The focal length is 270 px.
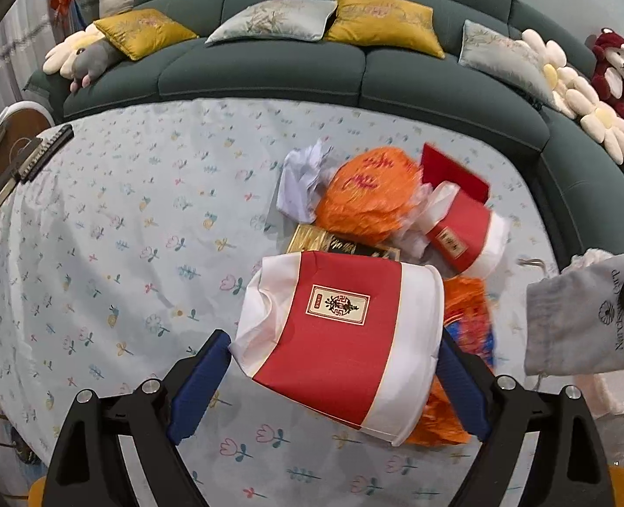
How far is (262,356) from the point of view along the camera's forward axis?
0.109 metres

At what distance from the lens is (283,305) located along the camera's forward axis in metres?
0.122

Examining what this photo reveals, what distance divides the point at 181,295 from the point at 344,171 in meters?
0.192

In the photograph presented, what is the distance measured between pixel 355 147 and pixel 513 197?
23.5 cm

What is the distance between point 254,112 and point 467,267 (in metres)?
0.359

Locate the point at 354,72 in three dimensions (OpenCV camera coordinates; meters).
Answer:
(0.118, -0.536, 0.655)

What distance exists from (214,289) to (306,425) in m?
0.132

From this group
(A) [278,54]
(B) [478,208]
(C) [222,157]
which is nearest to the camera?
(B) [478,208]

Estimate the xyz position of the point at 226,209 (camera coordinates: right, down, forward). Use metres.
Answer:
(-0.088, -0.045, 0.264)

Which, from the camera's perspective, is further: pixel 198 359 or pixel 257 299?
pixel 257 299

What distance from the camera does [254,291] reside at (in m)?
0.117

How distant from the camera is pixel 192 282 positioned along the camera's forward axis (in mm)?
220

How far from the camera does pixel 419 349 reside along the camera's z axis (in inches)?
3.87

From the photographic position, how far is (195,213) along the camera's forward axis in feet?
0.854

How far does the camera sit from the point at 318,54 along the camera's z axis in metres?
0.661

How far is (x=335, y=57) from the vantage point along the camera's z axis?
66.1 centimetres

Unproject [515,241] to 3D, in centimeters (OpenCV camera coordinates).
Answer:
(24.3, -1.5, 25.4)

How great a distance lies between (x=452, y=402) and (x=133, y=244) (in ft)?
0.968

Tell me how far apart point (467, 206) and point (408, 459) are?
0.231 meters

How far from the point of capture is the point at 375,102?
69.2cm

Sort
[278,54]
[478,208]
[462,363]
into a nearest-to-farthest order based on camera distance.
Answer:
[462,363]
[478,208]
[278,54]

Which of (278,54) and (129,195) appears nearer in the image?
(129,195)

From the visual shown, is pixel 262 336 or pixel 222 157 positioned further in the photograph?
pixel 222 157
